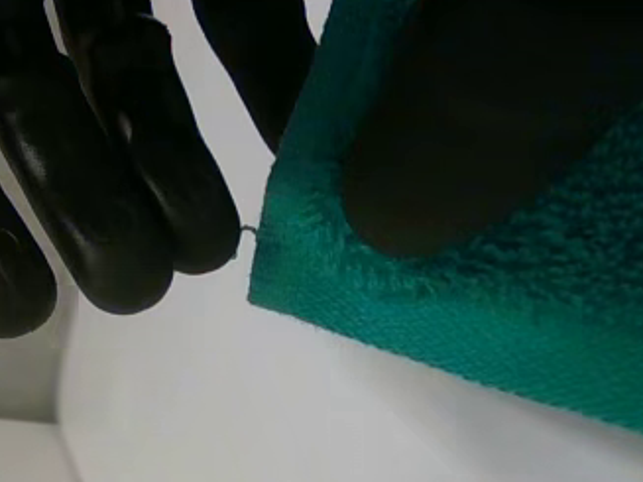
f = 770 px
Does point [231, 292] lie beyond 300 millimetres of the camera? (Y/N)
Y

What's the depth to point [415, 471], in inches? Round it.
9

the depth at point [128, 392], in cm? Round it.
49

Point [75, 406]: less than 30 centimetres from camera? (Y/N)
N

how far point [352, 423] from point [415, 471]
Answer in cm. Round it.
4

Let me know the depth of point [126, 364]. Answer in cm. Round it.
50

